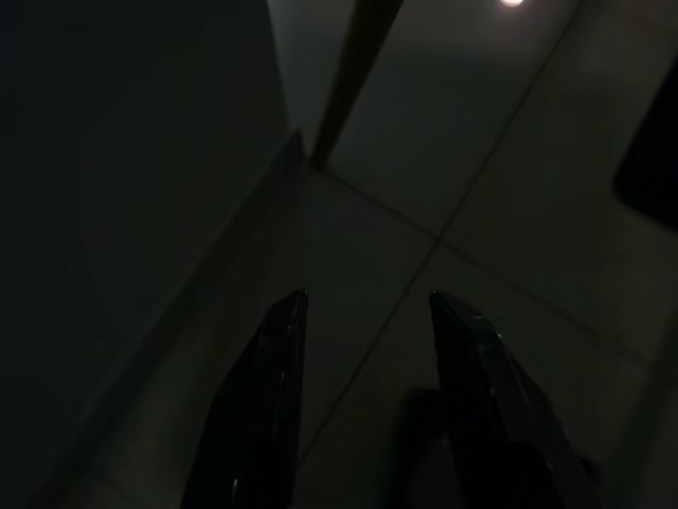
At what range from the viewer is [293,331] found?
88 millimetres

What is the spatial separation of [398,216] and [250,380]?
2.129 feet

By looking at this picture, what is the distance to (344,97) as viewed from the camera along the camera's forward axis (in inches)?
21.64

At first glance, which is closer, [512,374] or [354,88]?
[512,374]

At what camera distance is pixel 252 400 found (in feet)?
0.241

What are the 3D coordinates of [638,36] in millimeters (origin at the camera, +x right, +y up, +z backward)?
(563, 418, -788)

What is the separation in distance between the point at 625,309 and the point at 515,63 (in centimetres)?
48.1

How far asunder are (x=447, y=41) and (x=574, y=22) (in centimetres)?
24.9

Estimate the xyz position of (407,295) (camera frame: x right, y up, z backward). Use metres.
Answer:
(0.107, -0.060, -0.673)

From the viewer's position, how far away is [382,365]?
0.645 meters

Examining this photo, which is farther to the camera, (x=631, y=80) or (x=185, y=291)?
(x=631, y=80)

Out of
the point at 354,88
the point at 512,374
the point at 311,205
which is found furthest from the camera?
the point at 311,205

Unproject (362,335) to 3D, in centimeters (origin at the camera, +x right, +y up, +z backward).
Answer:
(3.6, -12.1, -65.7)

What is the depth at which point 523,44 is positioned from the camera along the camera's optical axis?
2.590ft

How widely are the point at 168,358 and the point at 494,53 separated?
2.578 feet

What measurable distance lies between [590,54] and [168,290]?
85.0cm

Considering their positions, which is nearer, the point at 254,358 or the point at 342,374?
the point at 254,358

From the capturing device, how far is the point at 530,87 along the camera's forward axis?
77.3 centimetres

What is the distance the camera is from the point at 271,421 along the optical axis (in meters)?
0.070

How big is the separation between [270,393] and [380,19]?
44.2cm

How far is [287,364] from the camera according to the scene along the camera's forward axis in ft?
0.263

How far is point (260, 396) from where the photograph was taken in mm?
74

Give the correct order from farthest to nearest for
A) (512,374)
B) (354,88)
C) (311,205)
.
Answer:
(311,205)
(354,88)
(512,374)
